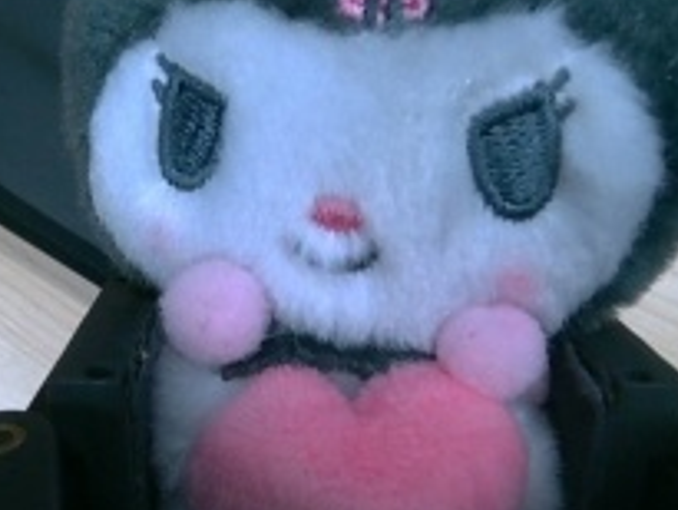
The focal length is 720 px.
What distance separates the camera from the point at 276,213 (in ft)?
0.248

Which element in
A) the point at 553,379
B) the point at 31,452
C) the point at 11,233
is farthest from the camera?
the point at 11,233

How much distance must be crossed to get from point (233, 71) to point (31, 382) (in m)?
0.261

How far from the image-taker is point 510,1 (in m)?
0.069

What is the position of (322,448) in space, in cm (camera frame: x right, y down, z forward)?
(-0.2, 1.9, 7.1)

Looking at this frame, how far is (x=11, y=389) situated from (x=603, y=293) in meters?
0.275

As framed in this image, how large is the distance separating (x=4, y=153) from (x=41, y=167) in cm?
1.7

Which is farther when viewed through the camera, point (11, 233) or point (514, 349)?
point (11, 233)

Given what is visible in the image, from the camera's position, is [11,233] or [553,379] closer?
[553,379]

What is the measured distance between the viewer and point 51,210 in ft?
0.970

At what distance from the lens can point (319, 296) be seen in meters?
0.077

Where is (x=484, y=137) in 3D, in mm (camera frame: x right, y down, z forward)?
(14, -11, 71)

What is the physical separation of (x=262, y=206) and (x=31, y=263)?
25.3 centimetres

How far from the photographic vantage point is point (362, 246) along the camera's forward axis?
7.5 centimetres

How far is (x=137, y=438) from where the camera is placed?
75mm

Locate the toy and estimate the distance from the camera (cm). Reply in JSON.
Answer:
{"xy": [372, 256], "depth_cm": 7.5}

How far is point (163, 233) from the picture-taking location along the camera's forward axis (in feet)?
0.260

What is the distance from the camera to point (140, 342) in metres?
0.081
